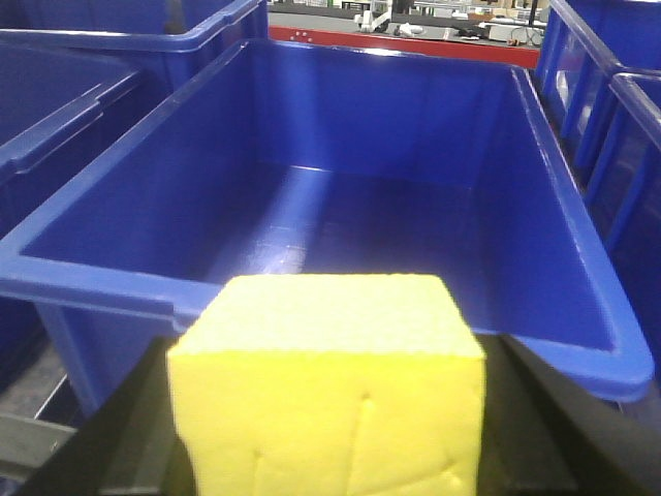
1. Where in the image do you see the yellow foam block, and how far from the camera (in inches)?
(331, 383), 3.0 inches
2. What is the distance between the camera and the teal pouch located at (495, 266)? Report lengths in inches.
I can't find the teal pouch in this picture.
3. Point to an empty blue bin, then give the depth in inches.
(341, 217), 25.0 inches
